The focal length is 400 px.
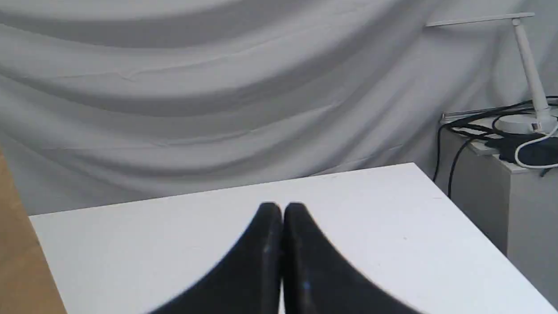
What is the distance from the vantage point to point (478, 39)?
1.137 meters

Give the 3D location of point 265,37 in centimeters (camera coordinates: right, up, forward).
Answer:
(-3.9, 33.4, 111.1)

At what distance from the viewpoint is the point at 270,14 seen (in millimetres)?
1079

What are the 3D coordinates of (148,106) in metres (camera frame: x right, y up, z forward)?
(-0.382, 0.149, 1.183)

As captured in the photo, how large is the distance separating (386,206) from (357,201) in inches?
1.71

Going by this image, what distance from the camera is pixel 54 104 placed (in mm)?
1192

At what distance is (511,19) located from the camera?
1.061 metres

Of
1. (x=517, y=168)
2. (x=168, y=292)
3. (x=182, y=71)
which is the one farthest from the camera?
(x=182, y=71)

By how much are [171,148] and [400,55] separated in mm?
739

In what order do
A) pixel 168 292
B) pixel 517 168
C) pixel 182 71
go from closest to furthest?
pixel 168 292, pixel 517 168, pixel 182 71

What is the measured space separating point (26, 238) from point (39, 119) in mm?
1047

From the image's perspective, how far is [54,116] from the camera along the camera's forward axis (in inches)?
47.40

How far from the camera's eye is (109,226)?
2.079 ft

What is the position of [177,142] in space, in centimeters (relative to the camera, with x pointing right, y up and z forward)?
(-31.2, 4.5, 124.0)

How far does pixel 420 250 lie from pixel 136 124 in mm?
963

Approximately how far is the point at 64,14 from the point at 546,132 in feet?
4.266

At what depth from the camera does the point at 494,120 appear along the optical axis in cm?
112.9

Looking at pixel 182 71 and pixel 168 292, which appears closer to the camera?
pixel 168 292

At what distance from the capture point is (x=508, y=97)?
1.214m

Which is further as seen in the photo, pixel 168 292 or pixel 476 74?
pixel 476 74

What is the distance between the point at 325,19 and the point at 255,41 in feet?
0.661

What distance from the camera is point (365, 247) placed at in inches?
19.78

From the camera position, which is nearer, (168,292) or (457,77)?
(168,292)
